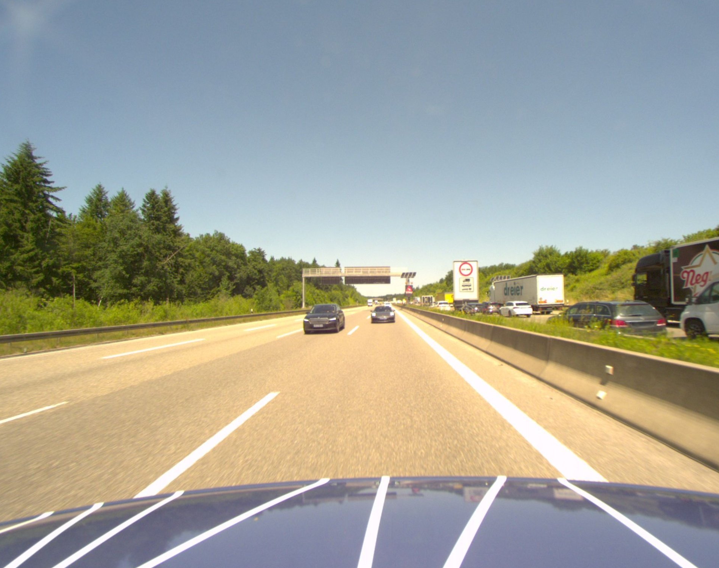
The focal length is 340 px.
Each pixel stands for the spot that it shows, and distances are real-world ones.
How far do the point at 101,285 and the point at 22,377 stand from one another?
60950mm

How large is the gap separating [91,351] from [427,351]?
14.0 metres

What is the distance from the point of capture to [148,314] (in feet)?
93.5

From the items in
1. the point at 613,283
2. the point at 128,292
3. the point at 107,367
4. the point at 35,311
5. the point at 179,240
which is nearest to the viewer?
the point at 107,367

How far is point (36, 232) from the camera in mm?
49063

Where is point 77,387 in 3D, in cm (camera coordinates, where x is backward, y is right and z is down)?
(-816, -626, 235)

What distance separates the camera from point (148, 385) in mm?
7927

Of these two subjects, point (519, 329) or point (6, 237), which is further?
point (6, 237)

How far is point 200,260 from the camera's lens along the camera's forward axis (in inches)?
3240

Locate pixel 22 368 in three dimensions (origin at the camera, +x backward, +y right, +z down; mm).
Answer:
(-11323, -10248, 2631)

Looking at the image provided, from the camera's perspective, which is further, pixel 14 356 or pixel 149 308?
pixel 149 308

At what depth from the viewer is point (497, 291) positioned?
145 feet

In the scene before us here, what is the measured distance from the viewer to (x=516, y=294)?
1462 inches

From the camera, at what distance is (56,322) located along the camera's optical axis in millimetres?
22480

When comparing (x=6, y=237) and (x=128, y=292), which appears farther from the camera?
(x=128, y=292)

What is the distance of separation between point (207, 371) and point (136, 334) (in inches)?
564

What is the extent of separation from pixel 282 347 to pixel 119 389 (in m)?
6.72

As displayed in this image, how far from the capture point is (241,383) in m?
7.69

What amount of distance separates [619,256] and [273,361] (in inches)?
1923

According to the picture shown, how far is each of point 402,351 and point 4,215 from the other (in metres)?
53.0

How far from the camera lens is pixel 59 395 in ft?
24.3

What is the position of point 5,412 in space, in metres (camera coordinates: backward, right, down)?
(-6.35, -6.06, 2.24)

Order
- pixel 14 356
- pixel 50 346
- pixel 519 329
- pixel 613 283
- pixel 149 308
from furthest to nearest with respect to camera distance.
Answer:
pixel 613 283 > pixel 149 308 > pixel 50 346 > pixel 14 356 > pixel 519 329
